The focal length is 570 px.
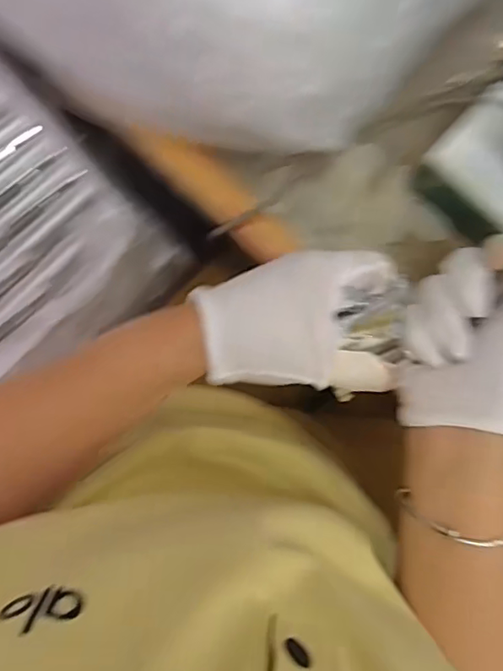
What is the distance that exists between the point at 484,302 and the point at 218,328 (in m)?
0.14

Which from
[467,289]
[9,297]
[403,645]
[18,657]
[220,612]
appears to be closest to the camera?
[18,657]

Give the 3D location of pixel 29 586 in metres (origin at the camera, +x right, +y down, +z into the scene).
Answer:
(-0.082, 0.093, 0.215)

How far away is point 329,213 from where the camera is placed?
1.394ft

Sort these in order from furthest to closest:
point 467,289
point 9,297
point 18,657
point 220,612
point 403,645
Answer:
point 9,297, point 467,289, point 403,645, point 220,612, point 18,657

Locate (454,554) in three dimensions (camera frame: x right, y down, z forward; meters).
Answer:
(0.119, 0.129, 0.326)

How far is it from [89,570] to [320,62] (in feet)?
0.93

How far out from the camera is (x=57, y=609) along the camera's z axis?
0.670ft

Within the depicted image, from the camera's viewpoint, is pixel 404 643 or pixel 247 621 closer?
pixel 247 621

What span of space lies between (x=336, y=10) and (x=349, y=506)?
311 millimetres

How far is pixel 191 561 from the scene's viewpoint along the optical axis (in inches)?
9.34

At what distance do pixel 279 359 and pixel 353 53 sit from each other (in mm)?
177

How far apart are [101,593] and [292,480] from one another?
0.18 meters

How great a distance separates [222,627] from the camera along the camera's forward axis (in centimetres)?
21.6

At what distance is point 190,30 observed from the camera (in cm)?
32.2

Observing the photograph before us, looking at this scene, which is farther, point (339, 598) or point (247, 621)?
point (339, 598)

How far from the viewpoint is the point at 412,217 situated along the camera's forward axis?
42.7 centimetres

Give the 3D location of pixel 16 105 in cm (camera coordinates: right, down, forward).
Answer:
(-20.8, -20.5, 51.4)

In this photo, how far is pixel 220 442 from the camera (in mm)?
398

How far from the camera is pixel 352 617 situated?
255 millimetres

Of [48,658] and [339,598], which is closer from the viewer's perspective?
[48,658]

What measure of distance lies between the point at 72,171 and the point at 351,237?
25.8 cm

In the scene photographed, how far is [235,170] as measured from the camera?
1.307ft
